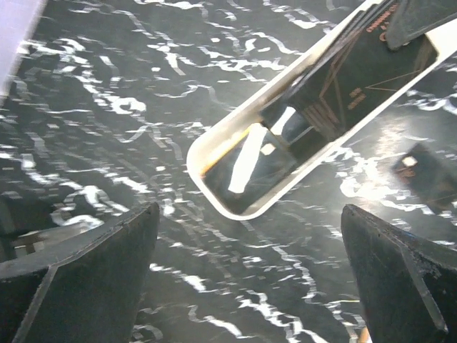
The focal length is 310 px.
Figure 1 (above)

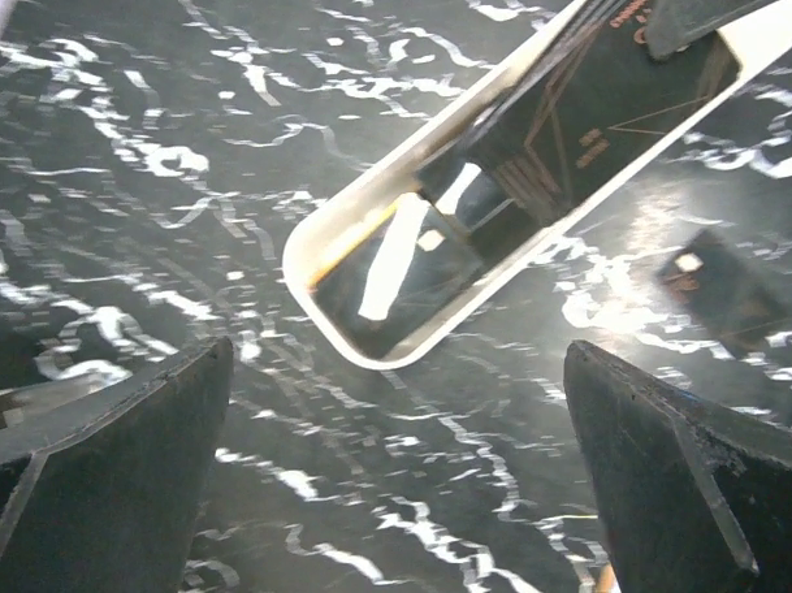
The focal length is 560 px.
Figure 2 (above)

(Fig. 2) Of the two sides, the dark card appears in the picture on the right.
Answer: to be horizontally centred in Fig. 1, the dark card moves left.
